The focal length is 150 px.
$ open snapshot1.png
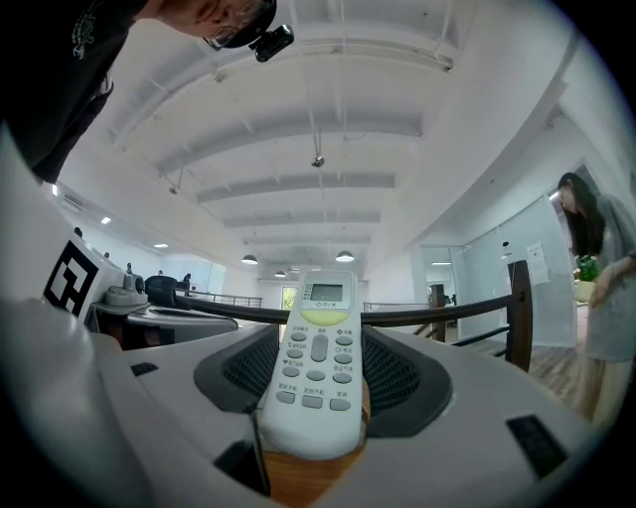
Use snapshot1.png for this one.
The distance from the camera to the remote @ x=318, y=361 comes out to 0.3 ft.
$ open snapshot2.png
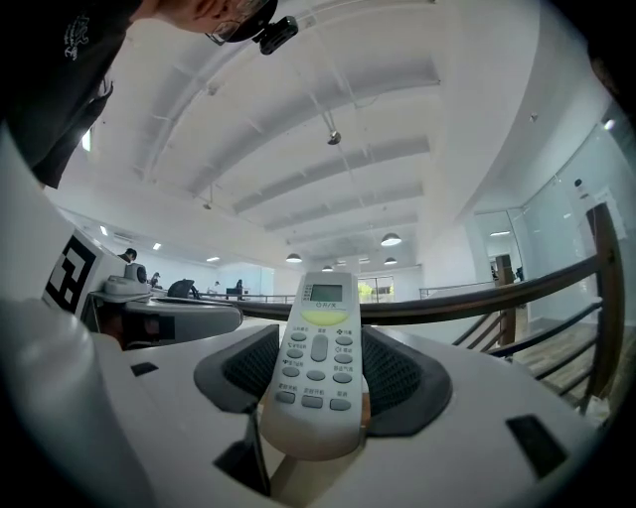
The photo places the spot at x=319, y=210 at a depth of 15.0 ft.
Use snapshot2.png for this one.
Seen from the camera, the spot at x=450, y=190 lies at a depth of 6.6 ft.
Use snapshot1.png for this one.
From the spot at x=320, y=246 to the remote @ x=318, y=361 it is 18.9 ft.
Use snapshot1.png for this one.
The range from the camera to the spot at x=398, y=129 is 5.9 ft.
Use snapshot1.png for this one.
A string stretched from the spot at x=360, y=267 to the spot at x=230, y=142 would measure 19.5 ft.
